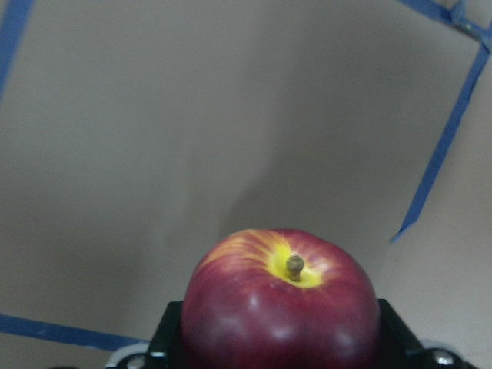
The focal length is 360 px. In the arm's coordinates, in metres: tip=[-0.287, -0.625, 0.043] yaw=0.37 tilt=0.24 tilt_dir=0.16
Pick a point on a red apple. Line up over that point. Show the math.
Red apple: pixel (277, 299)
Spot straight below the gripper: (249, 269)
Gap right in the picture ≈ -0.010 m, ignoring height (the point only appears right of the landing spot because of the viewpoint)
Gap up in the picture ≈ 0.026 m, ignoring height (the point only appears below the landing spot because of the viewpoint)
Picture right, in the arm's axes = (cos(yaw), sin(yaw)) = (cos(0.37), sin(0.37)) = (0.932, 0.362)
Picture up, in the arm's axes = (-sin(yaw), cos(yaw)) = (-0.362, 0.932)
Move = gap right · picture right + gap up · picture up = -0.010 · (0.932, 0.362) + 0.026 · (-0.362, 0.932) = (-0.019, 0.021) m
Goal = tip + move = (-0.287, -0.625) + (-0.019, 0.021) = (-0.306, -0.604) m
Distance to move = √((-0.019)² + 0.021²) = 0.028 m
Lined up already (within 0.02 m)? 0.028 ≥ 0.02, so no
